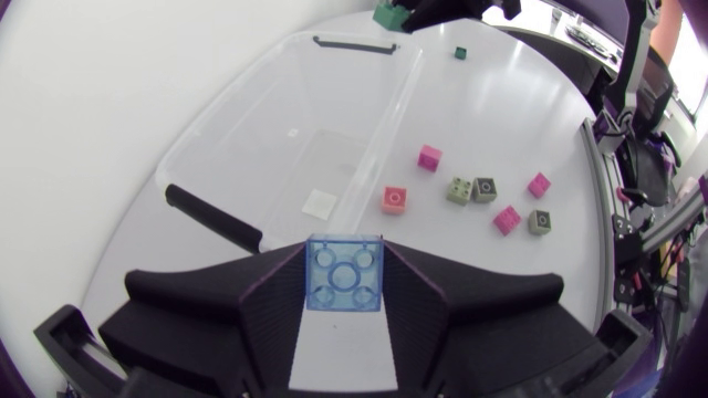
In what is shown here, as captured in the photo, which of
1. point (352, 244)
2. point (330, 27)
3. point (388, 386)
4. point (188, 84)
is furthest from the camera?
point (330, 27)

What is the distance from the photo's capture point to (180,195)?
163 millimetres

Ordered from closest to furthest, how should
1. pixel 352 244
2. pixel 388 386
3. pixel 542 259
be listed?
pixel 352 244 < pixel 388 386 < pixel 542 259

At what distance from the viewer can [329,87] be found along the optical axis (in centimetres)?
36.8

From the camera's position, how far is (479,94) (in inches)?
18.72

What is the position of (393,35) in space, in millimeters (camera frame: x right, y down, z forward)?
(149, -434, 655)

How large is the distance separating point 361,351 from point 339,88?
0.361 m

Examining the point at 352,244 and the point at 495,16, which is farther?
the point at 495,16

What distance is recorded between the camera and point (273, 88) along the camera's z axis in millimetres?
309

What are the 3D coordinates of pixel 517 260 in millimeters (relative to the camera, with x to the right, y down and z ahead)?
(243, 112, 278)

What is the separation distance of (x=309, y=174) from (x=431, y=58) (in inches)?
17.96

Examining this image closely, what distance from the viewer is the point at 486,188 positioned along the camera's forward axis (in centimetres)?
32.8

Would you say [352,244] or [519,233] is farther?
[519,233]

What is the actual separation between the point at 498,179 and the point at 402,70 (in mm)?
231

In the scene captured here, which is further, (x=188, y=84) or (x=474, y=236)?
(x=188, y=84)

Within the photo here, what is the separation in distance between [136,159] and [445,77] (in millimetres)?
703

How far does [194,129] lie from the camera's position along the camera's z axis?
0.714 feet

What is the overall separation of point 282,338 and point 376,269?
0.046 m

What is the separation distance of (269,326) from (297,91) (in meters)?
0.351

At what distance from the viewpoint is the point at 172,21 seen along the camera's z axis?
0.346 meters

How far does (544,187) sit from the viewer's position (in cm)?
31.2

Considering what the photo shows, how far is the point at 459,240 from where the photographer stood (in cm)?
30.7

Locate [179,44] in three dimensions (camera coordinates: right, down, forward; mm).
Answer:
(-349, -289, 392)
